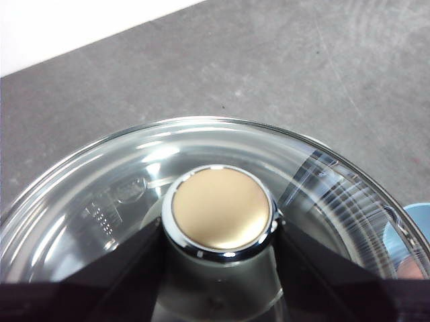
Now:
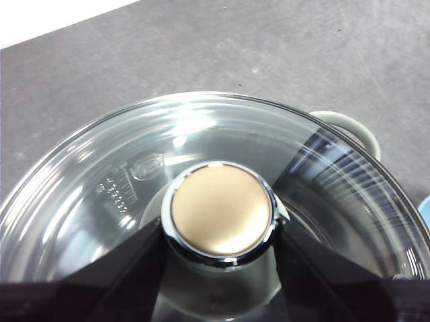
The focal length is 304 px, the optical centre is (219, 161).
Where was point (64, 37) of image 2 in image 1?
[56, 66]
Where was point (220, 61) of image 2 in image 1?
[205, 85]
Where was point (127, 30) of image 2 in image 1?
[117, 57]
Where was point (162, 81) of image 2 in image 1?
[150, 106]
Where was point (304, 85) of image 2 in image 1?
[284, 106]
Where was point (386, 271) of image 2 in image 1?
hidden
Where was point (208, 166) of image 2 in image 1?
moved
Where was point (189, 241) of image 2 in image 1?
moved
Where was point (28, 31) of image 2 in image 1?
[22, 61]
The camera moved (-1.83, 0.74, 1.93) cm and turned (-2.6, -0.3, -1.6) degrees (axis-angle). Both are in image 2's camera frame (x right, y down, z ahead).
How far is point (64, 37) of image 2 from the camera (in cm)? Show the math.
In image 1: (56, 66)
Lens distortion: small
Corrected for the turn = (56, 66) rotated by (2.6, 0.3, 1.6) degrees = (58, 46)
Shift in y = 46 − 37 = 9 px, too small to triangulate
Estimated depth ≈ 49.6 cm
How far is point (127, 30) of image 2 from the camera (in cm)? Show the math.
In image 1: (117, 57)
Lens distortion: small
Corrected for the turn = (117, 57) rotated by (2.6, 0.3, 1.6) degrees = (120, 39)
Shift in y = 39 − 30 = 9 px, too small to triangulate
Estimated depth ≈ 50.8 cm
